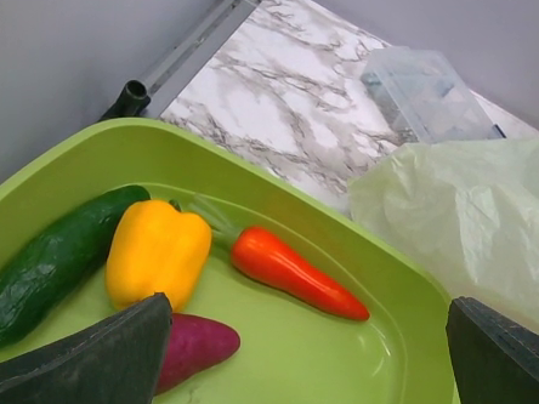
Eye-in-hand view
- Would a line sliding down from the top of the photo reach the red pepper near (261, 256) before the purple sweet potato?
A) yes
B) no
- A) yes
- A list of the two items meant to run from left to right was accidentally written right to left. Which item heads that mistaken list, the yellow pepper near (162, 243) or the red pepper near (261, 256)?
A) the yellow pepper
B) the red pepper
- B) the red pepper
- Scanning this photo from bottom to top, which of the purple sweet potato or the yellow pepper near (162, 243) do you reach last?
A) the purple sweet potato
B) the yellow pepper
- B) the yellow pepper
